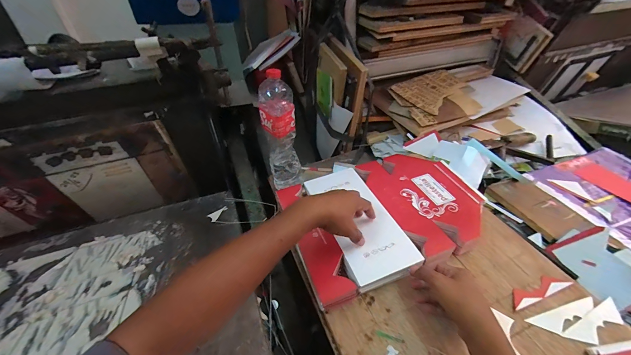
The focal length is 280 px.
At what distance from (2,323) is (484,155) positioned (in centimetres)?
99.2

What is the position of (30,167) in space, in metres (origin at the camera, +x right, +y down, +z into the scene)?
(-0.654, -0.023, 0.639)

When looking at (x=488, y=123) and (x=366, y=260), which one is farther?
(x=488, y=123)

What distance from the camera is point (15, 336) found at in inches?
16.95

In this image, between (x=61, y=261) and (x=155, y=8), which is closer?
(x=61, y=261)

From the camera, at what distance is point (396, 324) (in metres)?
0.43

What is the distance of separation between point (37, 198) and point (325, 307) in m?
0.78

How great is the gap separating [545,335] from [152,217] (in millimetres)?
819

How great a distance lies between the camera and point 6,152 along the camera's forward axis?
599mm

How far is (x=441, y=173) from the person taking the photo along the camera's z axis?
24.85 inches

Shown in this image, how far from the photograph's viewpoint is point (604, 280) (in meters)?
0.48

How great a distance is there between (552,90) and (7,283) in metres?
1.87

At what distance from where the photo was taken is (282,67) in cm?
93.2

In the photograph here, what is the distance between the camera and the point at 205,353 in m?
0.37

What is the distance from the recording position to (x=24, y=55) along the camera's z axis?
45.5 centimetres

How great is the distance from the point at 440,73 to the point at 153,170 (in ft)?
3.04

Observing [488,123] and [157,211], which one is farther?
[488,123]

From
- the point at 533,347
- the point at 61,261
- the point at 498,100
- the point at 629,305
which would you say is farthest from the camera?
the point at 498,100

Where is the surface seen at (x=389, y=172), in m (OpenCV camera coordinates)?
(0.170, -0.011, 0.641)

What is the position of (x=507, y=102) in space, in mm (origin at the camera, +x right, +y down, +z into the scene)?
(586, -230, 850)

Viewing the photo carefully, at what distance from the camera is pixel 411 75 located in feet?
3.13

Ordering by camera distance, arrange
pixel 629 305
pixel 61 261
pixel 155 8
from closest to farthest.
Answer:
pixel 629 305, pixel 61 261, pixel 155 8

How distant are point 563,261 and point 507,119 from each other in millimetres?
503
